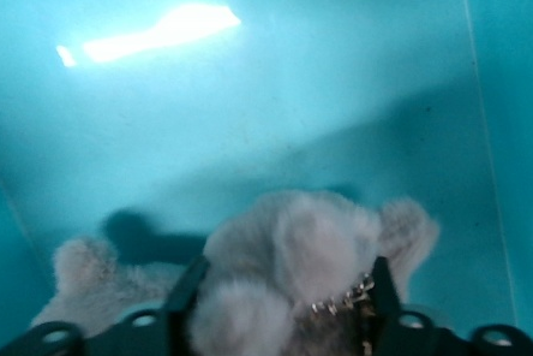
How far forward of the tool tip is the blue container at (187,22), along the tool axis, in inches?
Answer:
The blue container at (187,22): 1.5 in.
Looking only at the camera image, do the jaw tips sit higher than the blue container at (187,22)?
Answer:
No.
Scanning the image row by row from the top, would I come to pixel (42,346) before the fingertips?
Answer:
No.
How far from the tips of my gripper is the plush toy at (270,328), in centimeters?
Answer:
3.7 cm, roughly.
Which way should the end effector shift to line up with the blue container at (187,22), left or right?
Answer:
Easy: left.
